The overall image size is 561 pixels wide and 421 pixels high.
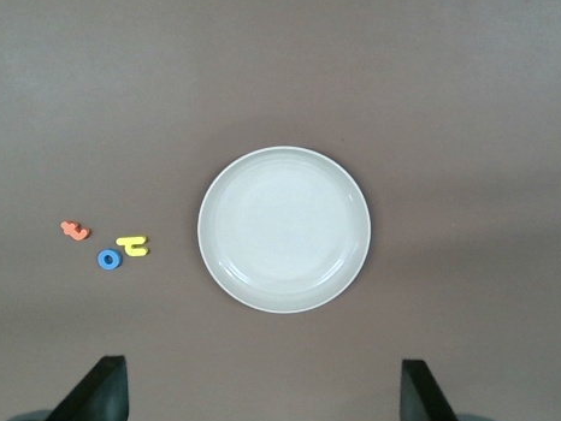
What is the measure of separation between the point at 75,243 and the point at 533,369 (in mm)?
600

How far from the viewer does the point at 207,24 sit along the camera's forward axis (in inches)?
20.15

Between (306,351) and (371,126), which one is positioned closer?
(371,126)

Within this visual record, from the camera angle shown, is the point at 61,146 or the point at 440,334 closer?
the point at 61,146

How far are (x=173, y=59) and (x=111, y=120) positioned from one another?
0.101 m

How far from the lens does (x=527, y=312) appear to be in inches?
22.69

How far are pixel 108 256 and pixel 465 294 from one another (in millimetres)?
439

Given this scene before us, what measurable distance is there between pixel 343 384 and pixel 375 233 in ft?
0.668

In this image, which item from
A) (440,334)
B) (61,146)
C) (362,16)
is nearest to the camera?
(362,16)

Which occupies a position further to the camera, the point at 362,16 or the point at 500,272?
the point at 500,272

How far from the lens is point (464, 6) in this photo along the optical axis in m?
0.502

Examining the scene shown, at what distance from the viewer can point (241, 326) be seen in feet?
1.928

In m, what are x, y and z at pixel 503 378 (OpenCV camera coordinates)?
(0.291, 0.219, 0.596)

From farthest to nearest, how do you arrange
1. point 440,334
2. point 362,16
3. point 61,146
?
point 440,334 > point 61,146 > point 362,16

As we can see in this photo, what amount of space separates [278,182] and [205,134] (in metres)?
0.101

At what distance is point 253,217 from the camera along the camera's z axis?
55.3 cm

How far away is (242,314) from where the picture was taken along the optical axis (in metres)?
0.584

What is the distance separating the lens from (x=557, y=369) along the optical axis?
0.592 m

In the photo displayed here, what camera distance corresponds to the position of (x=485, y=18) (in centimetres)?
50.4

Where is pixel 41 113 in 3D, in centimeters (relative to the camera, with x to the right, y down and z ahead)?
(-27.2, -11.1, 53.6)

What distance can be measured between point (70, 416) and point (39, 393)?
0.588 meters

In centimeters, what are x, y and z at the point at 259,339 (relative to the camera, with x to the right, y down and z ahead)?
(-2.6, 16.3, 59.1)

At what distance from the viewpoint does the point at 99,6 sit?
20.08 inches
